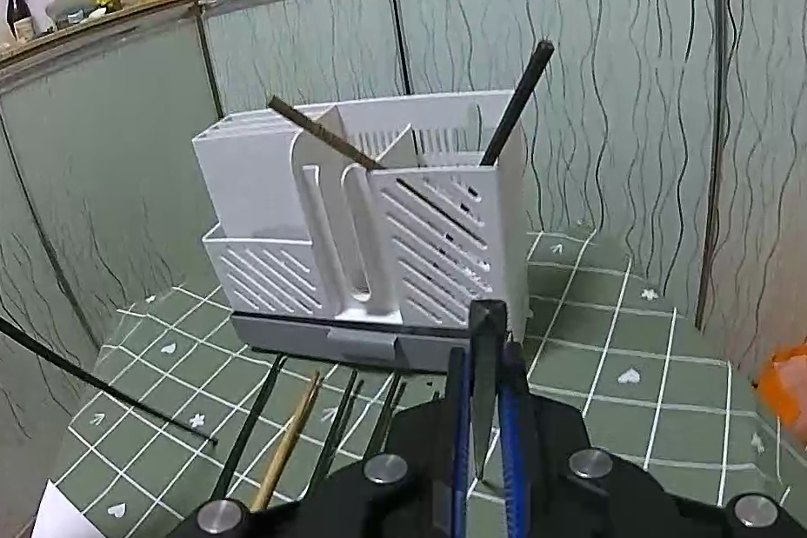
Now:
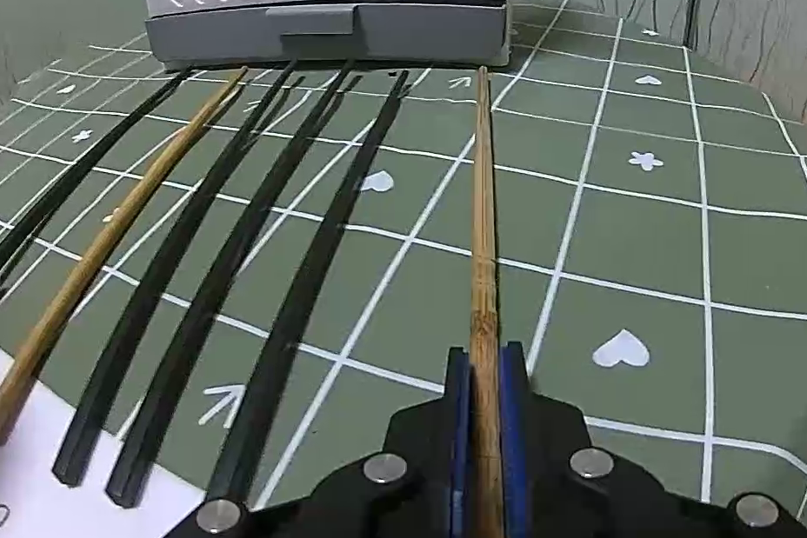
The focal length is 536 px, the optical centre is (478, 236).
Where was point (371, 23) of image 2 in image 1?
[409, 348]
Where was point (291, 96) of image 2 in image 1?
[356, 407]
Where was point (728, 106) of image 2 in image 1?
[689, 401]
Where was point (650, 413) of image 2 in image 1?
out of view
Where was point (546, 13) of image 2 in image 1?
[562, 275]
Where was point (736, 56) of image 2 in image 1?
[756, 233]
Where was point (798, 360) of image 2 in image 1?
out of view
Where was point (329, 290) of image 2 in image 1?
out of view
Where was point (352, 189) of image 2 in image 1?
hidden
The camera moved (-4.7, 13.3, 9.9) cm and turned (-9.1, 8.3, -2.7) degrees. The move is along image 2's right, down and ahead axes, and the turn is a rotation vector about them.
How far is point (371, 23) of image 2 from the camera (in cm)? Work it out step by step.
Same point in image 1: (409, 348)
Lens distortion: too large to triangulate
Depth ≈ 27.2 cm
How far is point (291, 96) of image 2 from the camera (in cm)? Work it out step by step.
Same point in image 1: (356, 407)
Lens distortion: too large to triangulate
Depth ≈ 26.0 cm
